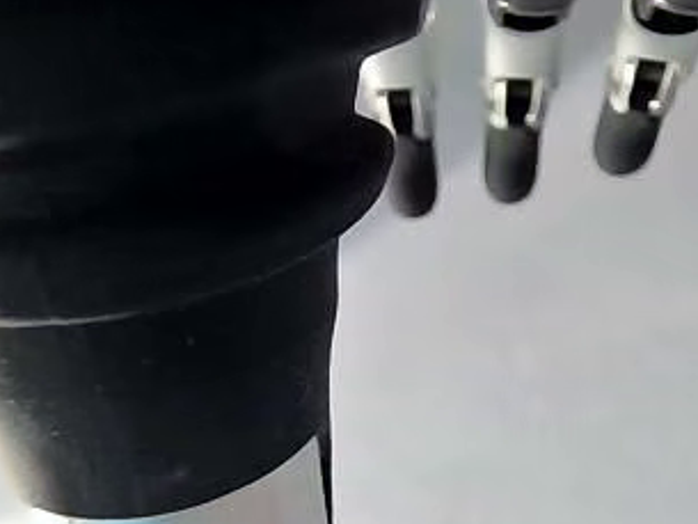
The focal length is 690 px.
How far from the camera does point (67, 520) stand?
0.09 metres

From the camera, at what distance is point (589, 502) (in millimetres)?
425

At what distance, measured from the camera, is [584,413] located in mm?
446

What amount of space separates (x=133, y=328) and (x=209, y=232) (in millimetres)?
15

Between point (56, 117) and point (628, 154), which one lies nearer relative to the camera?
point (56, 117)

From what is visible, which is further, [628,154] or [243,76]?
[628,154]

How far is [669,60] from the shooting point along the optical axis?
14.7cm

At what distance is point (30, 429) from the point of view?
80 mm

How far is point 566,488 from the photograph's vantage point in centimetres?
44.1

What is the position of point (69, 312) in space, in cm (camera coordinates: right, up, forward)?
(-2.4, -0.5, 6.6)

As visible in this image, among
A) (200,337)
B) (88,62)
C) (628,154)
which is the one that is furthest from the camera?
(628,154)

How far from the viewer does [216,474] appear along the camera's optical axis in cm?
8.3

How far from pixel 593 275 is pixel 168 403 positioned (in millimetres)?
436

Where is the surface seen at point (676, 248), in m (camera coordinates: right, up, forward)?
(0.216, 0.010, 0.426)

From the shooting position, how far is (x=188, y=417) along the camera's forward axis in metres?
0.08

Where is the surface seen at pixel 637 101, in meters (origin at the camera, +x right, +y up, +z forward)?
(0.071, 0.040, 0.160)

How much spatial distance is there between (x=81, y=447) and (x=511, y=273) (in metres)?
0.47

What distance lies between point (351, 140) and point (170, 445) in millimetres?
40

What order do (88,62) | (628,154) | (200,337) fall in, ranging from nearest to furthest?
(88,62)
(200,337)
(628,154)

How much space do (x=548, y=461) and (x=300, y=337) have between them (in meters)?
0.42

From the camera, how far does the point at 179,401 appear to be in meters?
0.08

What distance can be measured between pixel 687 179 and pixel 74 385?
17.49 inches
